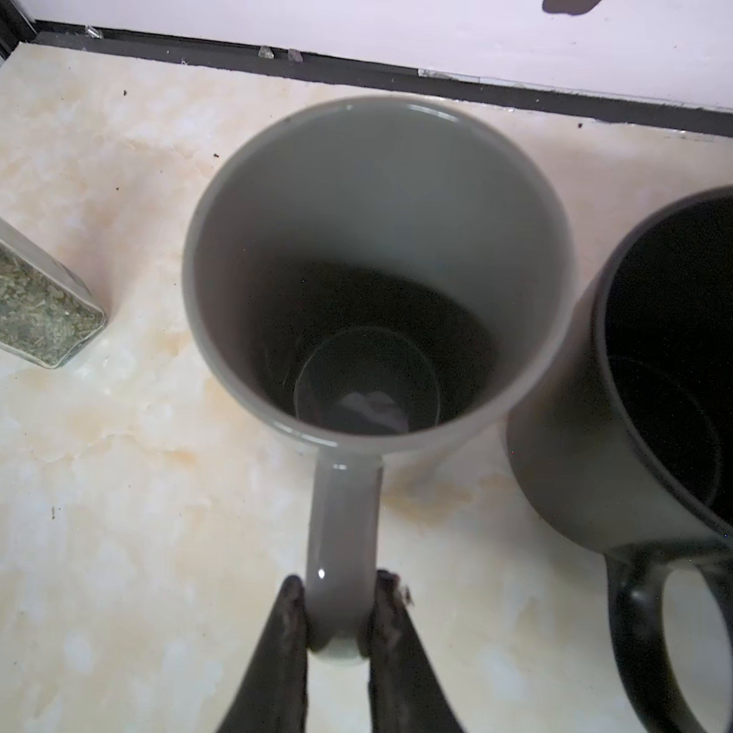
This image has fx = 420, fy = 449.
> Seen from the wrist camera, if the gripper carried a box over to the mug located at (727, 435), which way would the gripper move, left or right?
right
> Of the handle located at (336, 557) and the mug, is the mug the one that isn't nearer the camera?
yes
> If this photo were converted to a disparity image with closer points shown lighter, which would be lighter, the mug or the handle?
the handle
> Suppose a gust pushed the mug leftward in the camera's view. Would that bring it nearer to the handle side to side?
yes
